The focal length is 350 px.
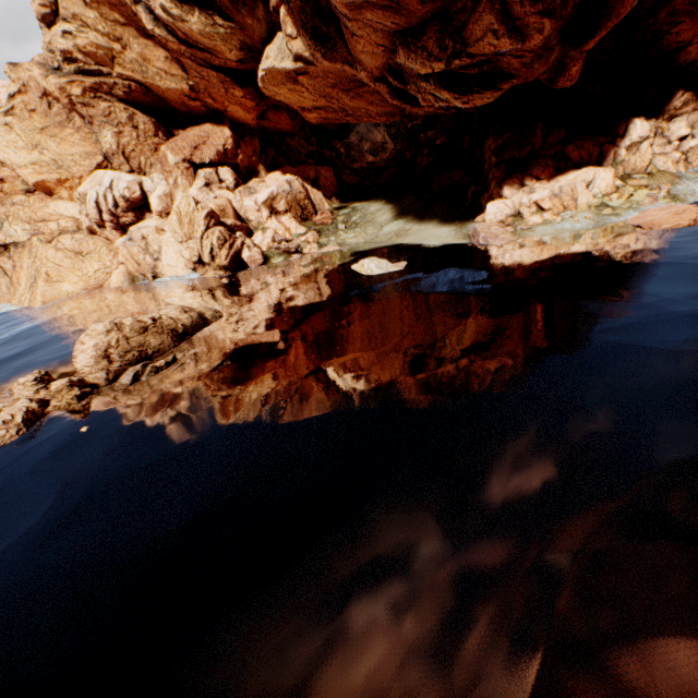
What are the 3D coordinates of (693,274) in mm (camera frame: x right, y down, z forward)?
(15960, -3465, 16188)

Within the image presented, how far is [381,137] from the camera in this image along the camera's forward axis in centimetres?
6397

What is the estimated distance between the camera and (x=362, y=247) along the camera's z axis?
37.3 meters

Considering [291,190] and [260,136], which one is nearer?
[291,190]

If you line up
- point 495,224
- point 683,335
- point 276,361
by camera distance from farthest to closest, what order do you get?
point 495,224 > point 276,361 > point 683,335

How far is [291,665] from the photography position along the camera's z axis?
5.86 m

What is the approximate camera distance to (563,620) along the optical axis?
18.7 feet

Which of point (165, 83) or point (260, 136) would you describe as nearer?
point (165, 83)

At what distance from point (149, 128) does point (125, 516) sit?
54.1 metres

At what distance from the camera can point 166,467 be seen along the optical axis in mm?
11109

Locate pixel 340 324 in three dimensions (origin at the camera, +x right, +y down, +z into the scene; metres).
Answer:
(-0.45, -1.34, 19.05)

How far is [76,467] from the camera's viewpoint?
1202cm

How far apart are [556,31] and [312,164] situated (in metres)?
37.8

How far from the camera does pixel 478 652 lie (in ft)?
18.2

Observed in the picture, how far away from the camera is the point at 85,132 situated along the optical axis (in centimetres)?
4797

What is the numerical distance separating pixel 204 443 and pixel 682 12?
48270 millimetres

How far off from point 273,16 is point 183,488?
39193 millimetres

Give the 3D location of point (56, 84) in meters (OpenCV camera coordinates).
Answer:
(-36.11, -32.61, 43.03)

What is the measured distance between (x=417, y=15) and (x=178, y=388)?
26875 mm

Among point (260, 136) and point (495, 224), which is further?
point (260, 136)

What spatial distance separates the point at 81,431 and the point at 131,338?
248 inches

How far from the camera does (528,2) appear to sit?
2083 centimetres

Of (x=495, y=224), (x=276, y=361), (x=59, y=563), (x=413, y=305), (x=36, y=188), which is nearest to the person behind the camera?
(x=59, y=563)
